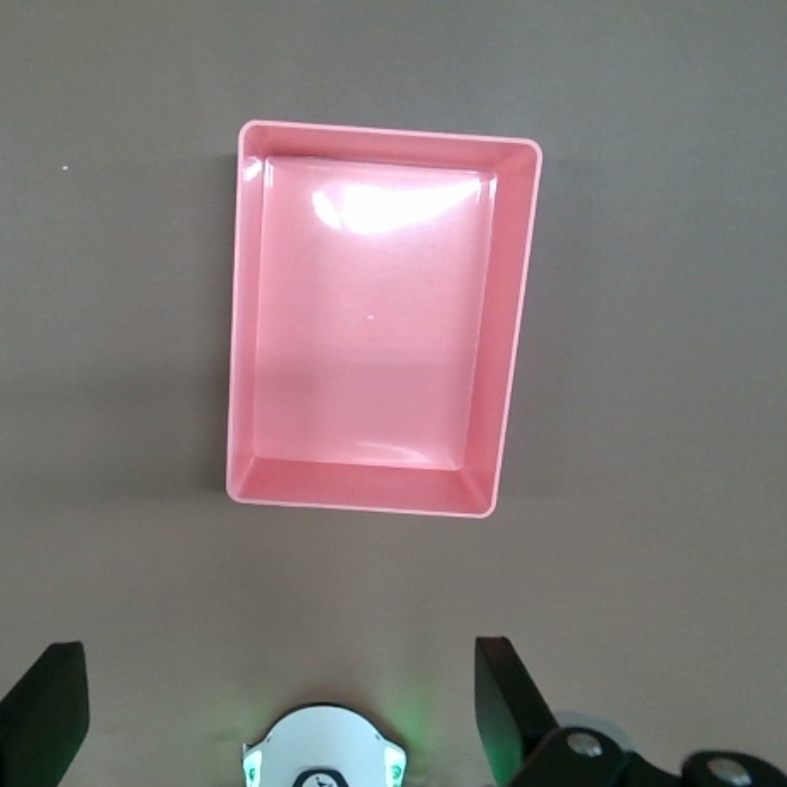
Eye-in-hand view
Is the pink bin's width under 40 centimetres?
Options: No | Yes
Yes
